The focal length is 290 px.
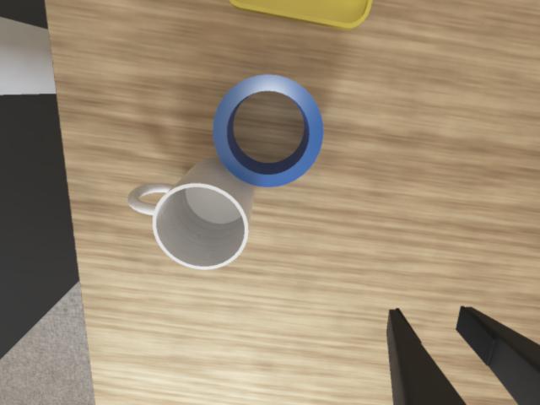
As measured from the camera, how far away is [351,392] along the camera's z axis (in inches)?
18.13

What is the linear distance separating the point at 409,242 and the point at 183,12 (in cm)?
35.3

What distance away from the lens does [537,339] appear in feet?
1.373

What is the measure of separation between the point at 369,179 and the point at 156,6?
27.6cm

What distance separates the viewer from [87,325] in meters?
0.414

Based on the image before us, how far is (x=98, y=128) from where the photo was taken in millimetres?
315

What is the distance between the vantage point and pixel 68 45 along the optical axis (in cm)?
28.6

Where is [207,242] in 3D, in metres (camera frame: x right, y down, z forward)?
(-0.065, 0.042, 0.306)

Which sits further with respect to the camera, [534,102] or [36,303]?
[36,303]

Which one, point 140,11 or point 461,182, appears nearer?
point 140,11

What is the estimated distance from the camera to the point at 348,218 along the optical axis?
13.82 inches

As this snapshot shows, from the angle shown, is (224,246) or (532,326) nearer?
(224,246)

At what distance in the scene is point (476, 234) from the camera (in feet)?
1.174

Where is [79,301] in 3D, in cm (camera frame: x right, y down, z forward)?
(-78.5, 40.9, 120.6)

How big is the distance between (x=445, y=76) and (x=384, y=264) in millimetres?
223

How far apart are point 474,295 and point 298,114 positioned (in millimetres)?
337

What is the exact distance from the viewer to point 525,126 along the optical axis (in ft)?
1.021

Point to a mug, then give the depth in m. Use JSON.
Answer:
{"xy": [200, 215], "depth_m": 0.347}
